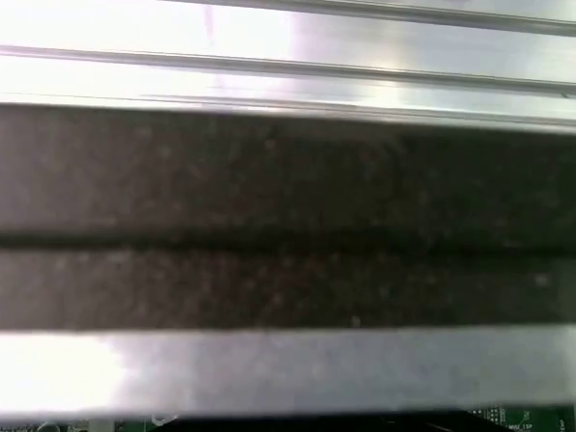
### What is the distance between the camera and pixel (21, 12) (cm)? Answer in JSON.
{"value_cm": 20.1}

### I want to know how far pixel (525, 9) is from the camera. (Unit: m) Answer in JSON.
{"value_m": 0.229}

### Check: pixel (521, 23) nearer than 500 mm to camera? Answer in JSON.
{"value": true}

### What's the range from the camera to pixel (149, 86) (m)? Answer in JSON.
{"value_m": 0.203}

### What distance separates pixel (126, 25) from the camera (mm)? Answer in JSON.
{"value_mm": 206}

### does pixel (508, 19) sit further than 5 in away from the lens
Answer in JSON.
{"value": true}

